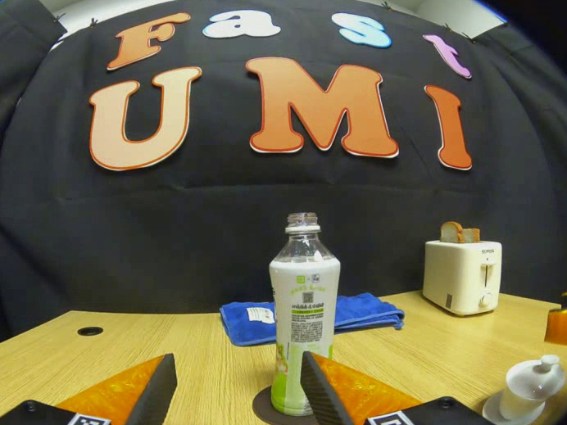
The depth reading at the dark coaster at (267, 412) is 20.3cm.
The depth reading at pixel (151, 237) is 56.1cm.
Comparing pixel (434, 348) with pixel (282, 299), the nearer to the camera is pixel (282, 299).
